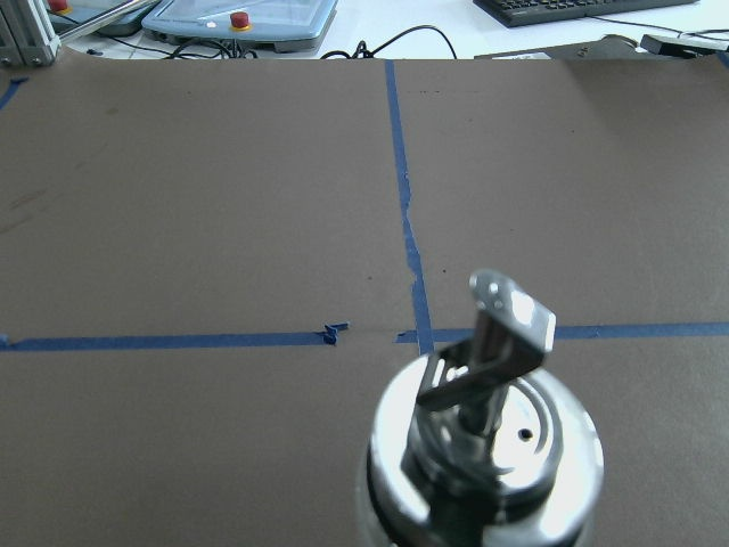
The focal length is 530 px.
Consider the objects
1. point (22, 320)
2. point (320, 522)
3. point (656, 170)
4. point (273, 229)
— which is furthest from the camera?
point (656, 170)

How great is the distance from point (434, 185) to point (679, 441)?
10.29 inches

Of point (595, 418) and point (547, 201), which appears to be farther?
point (547, 201)

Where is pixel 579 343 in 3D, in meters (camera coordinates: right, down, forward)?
(0.138, 0.047, 0.341)

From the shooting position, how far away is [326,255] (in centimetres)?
39.2

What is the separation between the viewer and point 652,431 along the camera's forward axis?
0.299 meters

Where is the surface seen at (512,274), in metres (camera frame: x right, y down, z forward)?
(0.106, 0.002, 0.384)

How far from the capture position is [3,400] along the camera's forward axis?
0.304 m

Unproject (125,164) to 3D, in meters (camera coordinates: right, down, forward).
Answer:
(-0.212, -0.095, 0.465)

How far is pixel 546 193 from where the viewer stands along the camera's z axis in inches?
17.75

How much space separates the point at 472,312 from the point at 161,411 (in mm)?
204

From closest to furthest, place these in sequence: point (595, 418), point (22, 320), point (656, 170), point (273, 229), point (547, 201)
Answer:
point (595, 418), point (22, 320), point (273, 229), point (547, 201), point (656, 170)

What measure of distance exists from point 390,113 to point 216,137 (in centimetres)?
17.3

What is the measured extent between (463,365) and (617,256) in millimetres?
266

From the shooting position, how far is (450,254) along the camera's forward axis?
1.300 ft

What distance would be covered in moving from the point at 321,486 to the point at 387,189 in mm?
255

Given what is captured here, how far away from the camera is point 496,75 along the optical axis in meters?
0.597

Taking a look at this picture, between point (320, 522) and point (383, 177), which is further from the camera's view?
point (383, 177)

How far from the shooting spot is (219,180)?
45.3cm

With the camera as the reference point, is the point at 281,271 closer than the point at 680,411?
No

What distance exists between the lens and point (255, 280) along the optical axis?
0.374m

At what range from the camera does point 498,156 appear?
19.13 inches

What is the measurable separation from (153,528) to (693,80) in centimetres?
68.1
